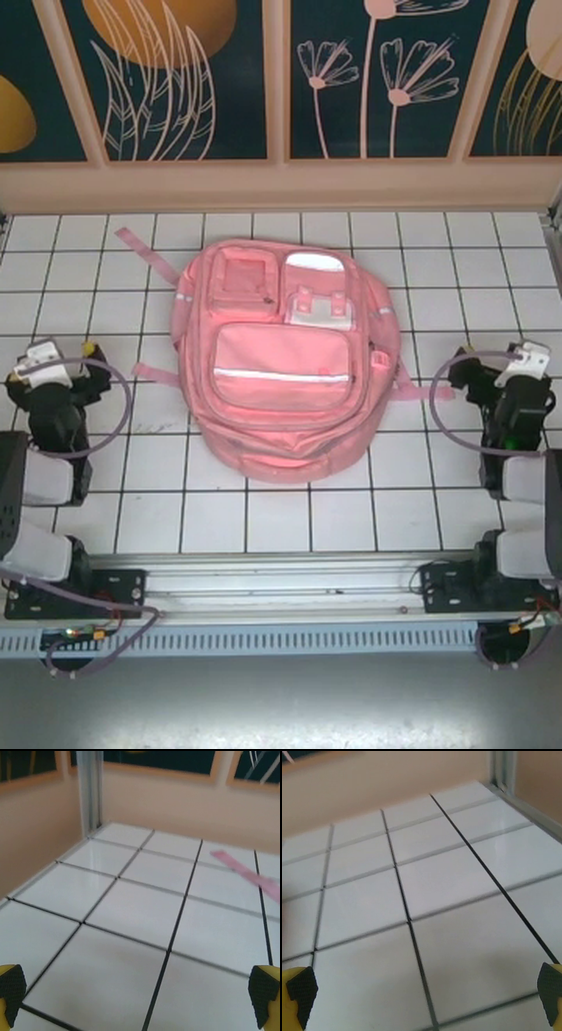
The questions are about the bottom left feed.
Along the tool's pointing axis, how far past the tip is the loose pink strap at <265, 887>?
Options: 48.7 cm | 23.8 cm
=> 23.8 cm
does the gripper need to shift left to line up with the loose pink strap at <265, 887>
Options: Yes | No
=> No
